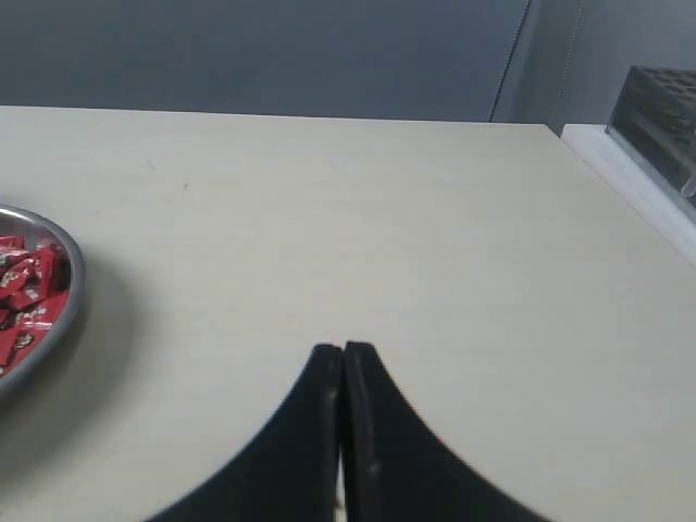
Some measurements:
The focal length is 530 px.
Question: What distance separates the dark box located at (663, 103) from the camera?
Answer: 58.6 centimeters

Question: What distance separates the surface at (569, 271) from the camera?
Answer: 45.3 centimeters

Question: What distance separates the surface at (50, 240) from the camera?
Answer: 37.4 centimeters

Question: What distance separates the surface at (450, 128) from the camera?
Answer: 68.9 centimeters

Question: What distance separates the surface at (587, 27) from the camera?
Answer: 87.5 centimeters

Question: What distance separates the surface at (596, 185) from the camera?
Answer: 58.9 centimeters

